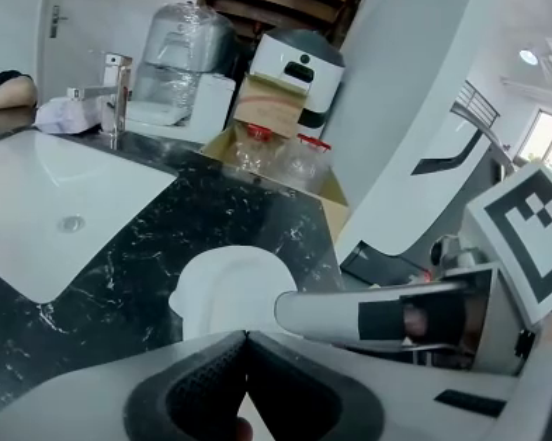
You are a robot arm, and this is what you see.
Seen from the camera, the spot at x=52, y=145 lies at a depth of 12 inches.
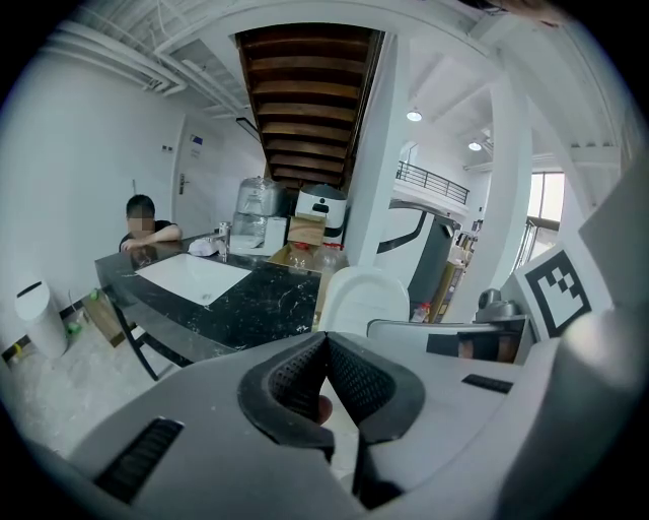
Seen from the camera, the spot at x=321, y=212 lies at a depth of 59 inches.
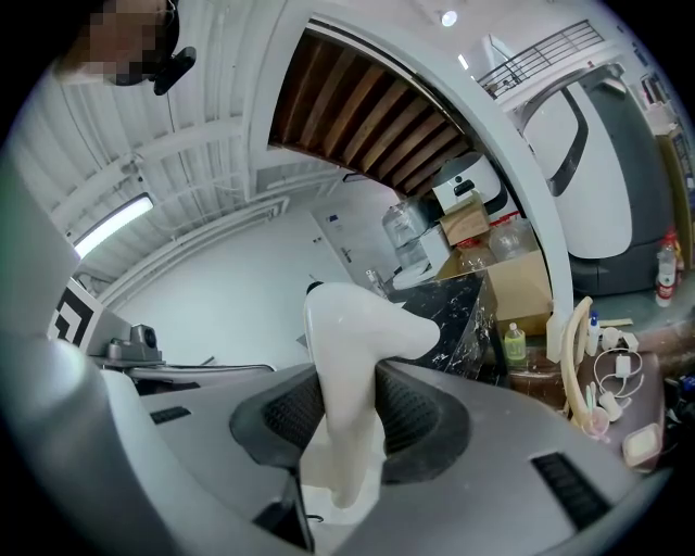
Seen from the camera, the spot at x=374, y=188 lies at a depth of 156 inches.
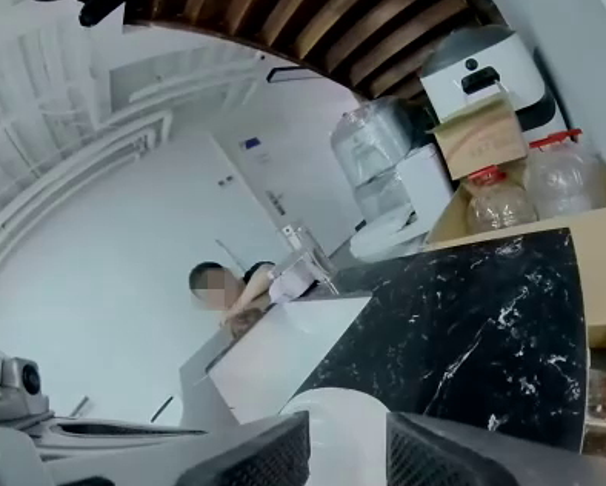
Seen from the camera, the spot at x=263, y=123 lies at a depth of 120 inches.
